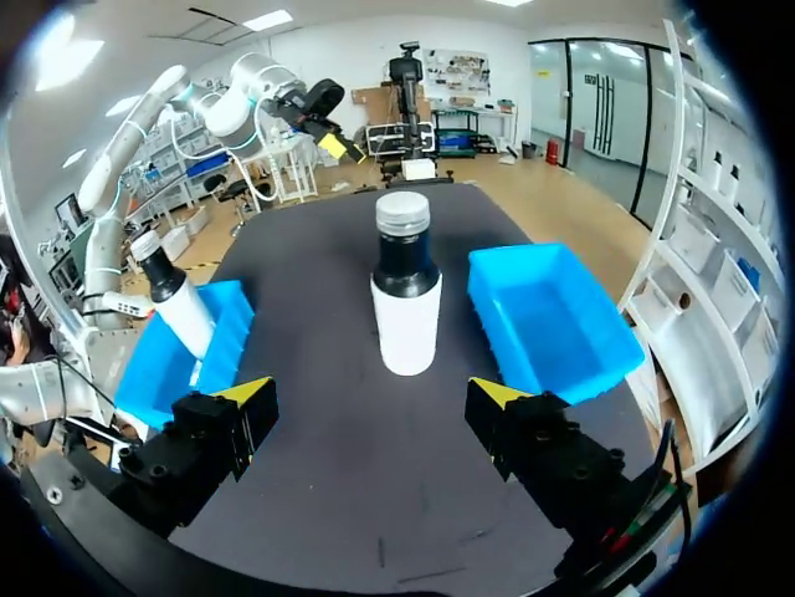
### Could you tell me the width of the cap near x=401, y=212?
~3.8 centimeters

